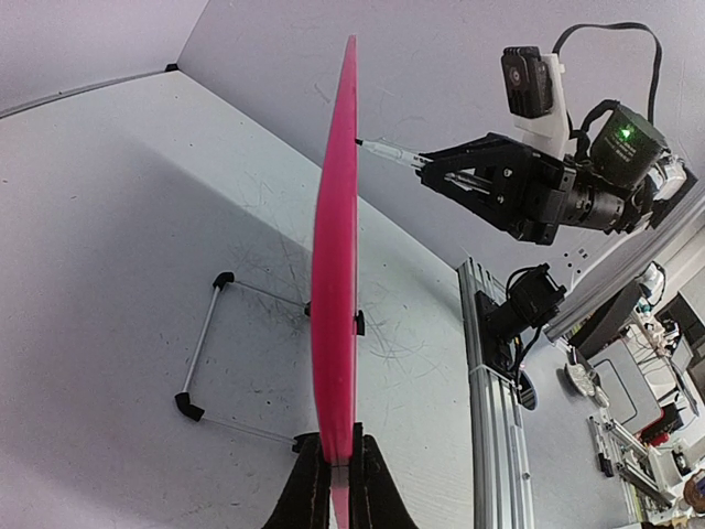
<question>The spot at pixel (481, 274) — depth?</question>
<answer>About 76 cm from the camera.</answer>
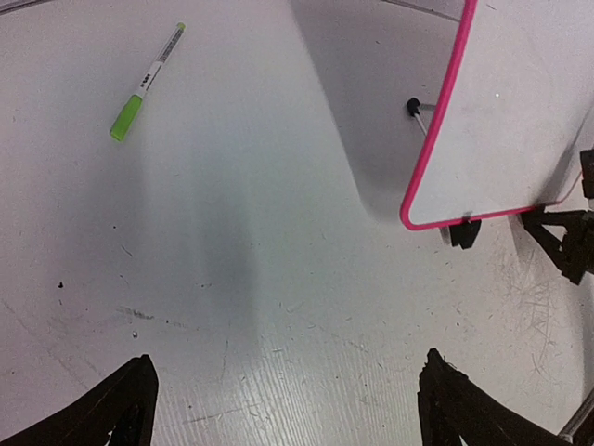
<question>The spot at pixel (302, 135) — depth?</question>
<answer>About 27 cm from the camera.</answer>
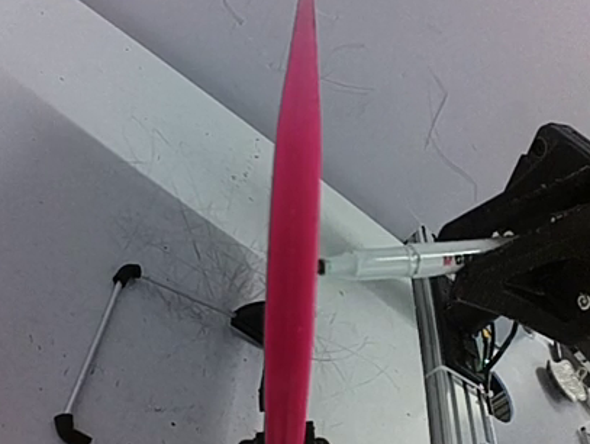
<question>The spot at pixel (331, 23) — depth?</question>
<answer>About 65 cm from the camera.</answer>
